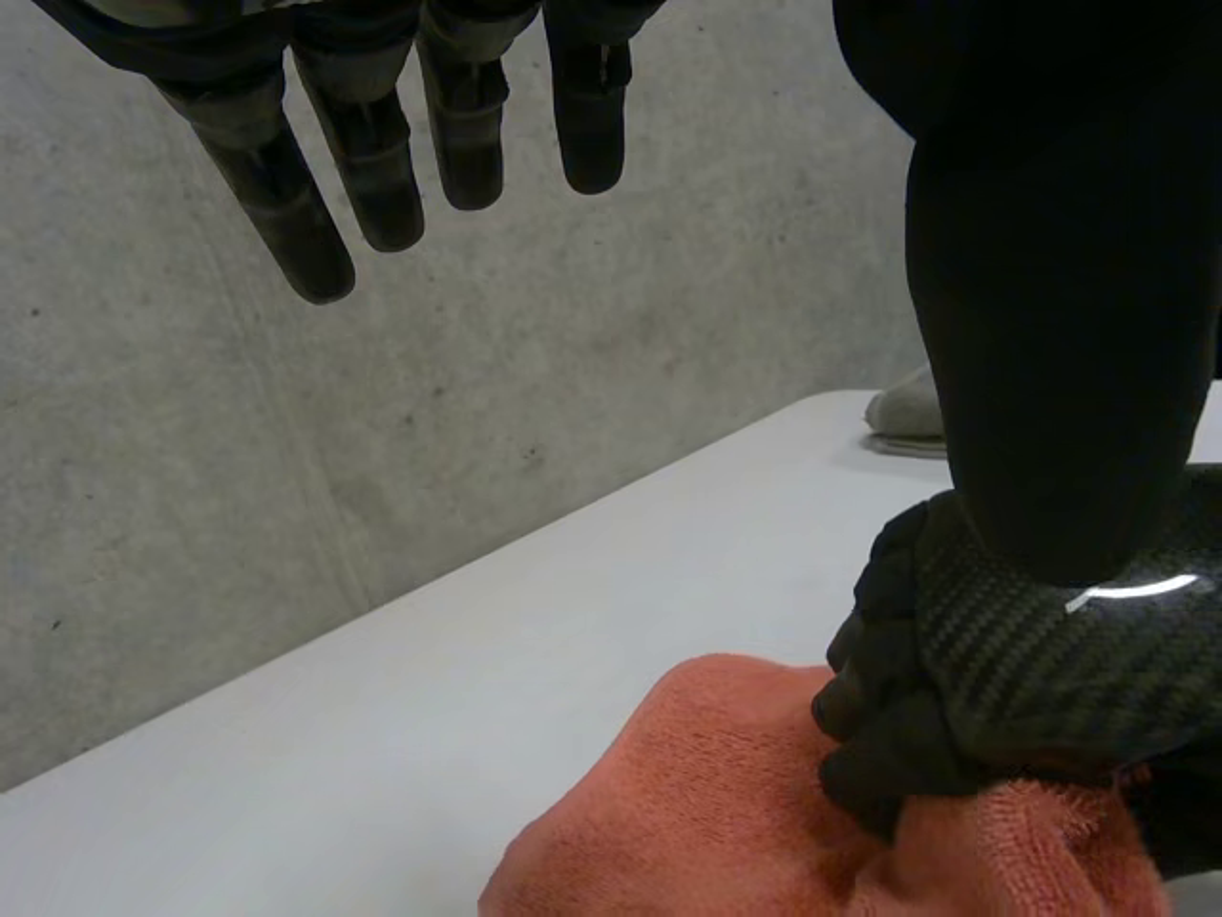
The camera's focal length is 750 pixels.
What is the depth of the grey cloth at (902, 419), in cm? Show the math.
Physical size ≈ 6.7 cm
Edges: (898, 382), (907, 454)
Size in the image = √((907 − 898)² + (454 − 382)²) = 73 px
Distance from the camera = focal length × physical size / size in the image = 750 × 6.7 / 73 = 68.8 cm
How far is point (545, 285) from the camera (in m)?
0.771
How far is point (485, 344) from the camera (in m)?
0.737
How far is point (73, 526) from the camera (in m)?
0.556
